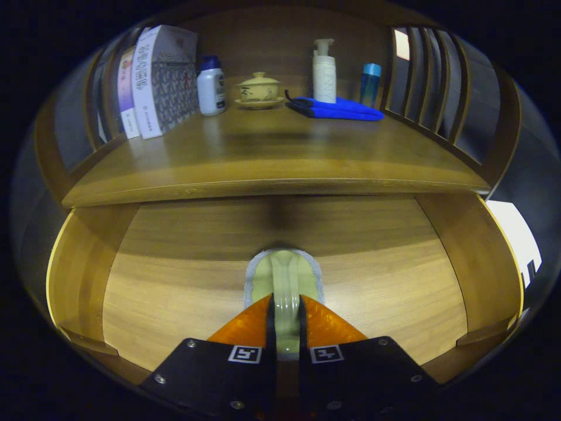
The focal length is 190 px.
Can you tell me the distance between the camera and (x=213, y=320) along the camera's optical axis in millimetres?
155

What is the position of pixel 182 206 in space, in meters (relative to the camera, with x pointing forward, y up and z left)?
(0.273, 0.008, 0.154)

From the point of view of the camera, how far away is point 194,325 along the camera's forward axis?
0.149m

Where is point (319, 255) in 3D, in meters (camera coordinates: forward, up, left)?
(0.214, -0.060, -0.046)

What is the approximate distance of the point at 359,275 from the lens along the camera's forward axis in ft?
0.635

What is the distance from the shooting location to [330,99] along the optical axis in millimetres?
280

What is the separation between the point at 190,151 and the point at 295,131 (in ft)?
0.371

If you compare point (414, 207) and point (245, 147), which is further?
point (414, 207)

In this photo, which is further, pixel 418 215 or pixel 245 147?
pixel 418 215

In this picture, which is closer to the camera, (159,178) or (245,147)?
(159,178)

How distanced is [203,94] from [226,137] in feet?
0.472

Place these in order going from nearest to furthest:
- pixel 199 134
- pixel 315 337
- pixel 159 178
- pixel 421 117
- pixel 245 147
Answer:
1. pixel 315 337
2. pixel 159 178
3. pixel 245 147
4. pixel 199 134
5. pixel 421 117

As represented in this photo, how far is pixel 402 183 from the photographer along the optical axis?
130 millimetres

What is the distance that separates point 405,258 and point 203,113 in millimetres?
391

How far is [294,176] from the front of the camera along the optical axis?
0.416ft

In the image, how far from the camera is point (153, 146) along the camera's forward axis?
0.182 meters

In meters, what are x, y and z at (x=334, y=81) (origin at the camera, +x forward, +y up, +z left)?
(0.260, 0.271, -0.095)

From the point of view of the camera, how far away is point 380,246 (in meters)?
0.222

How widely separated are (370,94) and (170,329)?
51.2 centimetres

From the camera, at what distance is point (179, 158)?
152mm

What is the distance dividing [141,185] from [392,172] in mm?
206

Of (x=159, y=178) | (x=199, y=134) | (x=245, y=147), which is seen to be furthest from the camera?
(x=199, y=134)

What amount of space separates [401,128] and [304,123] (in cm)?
18.5
